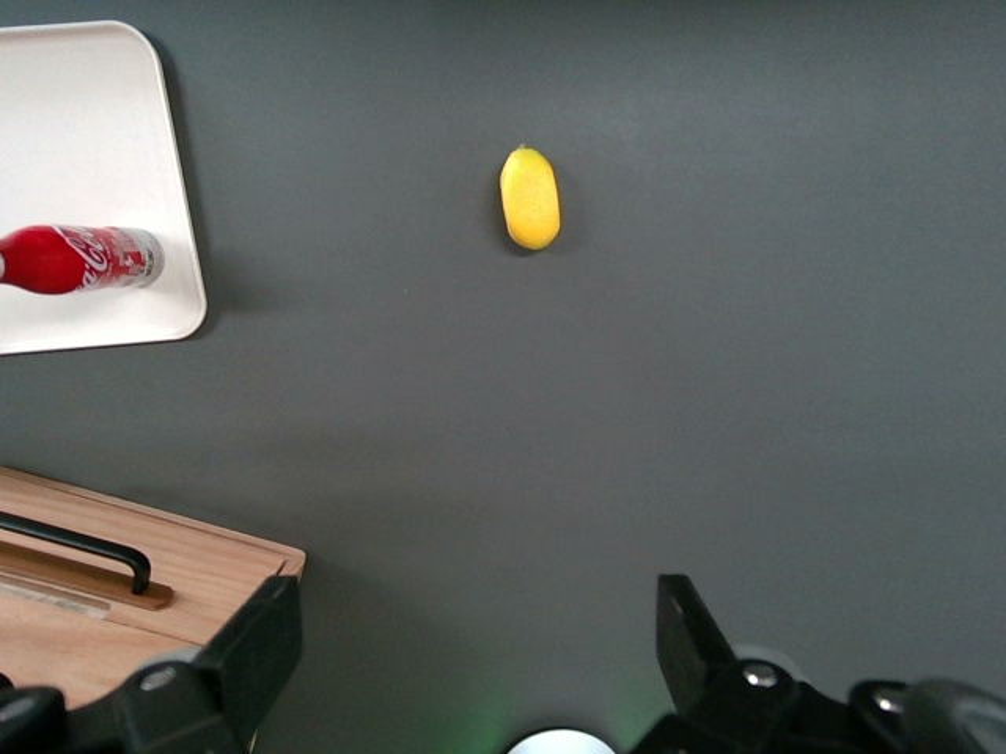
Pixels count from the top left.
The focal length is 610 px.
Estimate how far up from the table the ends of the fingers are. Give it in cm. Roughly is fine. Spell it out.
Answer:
forty-two centimetres
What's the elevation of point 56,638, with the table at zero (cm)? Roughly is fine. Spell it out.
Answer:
twenty centimetres
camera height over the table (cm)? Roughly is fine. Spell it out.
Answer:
fifty-six centimetres
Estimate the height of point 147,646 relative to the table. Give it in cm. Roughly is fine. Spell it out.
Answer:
eighteen centimetres
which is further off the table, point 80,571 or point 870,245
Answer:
point 80,571
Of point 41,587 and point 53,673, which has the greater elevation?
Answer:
point 53,673
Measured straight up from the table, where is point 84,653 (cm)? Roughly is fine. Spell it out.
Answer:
twenty centimetres
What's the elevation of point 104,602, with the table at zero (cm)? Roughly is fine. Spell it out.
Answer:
fifteen centimetres
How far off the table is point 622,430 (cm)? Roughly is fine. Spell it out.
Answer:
zero centimetres
